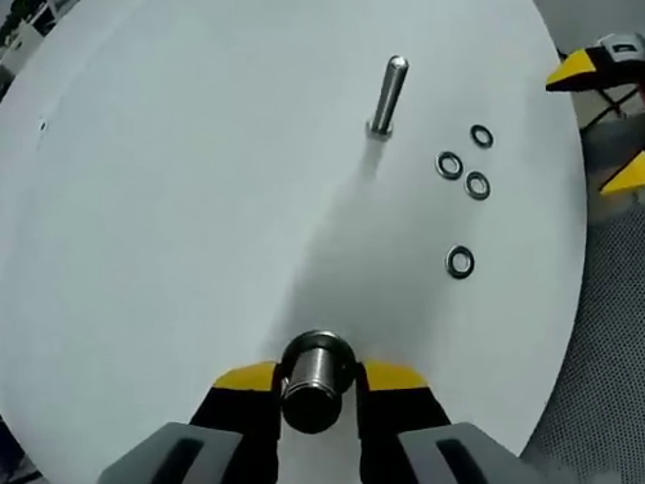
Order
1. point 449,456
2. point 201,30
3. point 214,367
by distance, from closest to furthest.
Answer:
point 449,456, point 214,367, point 201,30

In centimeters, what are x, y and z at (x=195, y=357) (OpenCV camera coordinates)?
(-7.6, 6.9, 14.0)

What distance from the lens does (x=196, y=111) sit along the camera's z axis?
0.168m

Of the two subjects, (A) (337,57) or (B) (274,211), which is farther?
(A) (337,57)

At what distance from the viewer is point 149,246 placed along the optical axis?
152mm

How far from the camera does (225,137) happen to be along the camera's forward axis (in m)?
0.163

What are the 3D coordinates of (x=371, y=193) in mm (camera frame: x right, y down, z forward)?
(28, -28, 155)

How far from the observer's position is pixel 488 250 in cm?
14.8

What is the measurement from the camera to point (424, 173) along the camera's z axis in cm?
15.7

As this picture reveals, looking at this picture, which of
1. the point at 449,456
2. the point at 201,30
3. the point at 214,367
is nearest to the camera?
the point at 449,456

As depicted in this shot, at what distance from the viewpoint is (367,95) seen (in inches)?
6.58

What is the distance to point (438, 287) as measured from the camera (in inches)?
5.73

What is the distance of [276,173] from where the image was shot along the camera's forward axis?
0.158 m

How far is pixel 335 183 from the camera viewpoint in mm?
156

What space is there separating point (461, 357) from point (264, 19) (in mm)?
310

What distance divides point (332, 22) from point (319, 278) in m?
0.217

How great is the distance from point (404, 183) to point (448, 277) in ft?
0.201

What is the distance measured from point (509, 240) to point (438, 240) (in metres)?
0.055

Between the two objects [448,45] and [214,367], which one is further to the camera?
[448,45]

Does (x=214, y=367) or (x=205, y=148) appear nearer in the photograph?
(x=214, y=367)

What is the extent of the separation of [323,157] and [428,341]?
12.5 centimetres

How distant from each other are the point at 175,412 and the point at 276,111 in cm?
21.2

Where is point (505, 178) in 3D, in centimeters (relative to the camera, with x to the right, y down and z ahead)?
(12.9, -4.5, 15.6)
